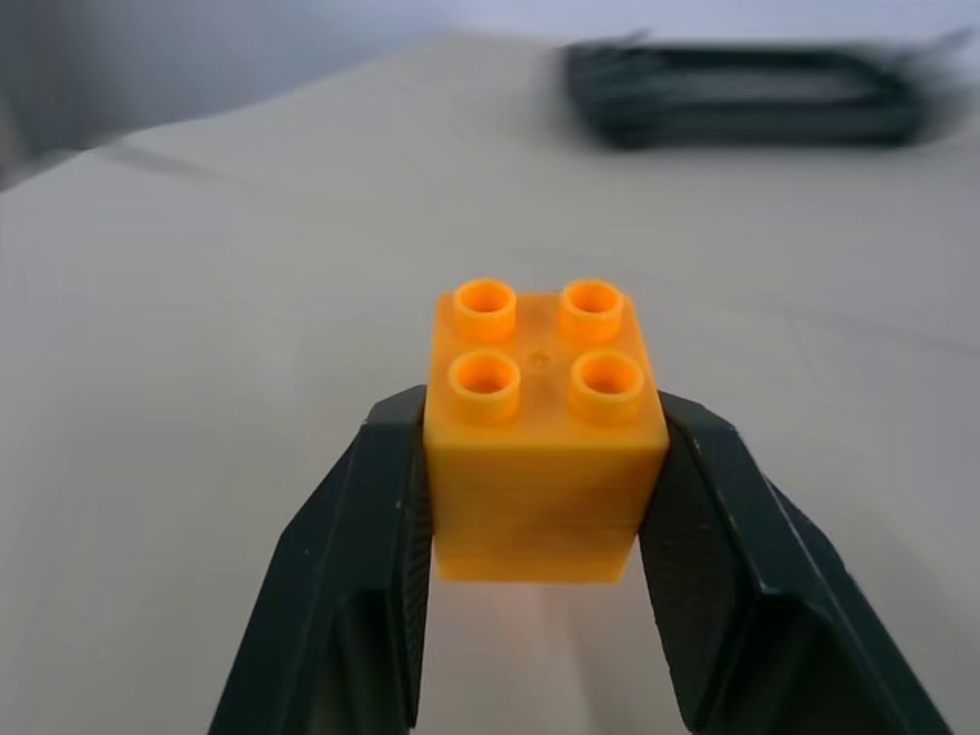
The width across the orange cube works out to 3 cm.
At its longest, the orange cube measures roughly 5 cm.
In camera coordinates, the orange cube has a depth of 8 cm.
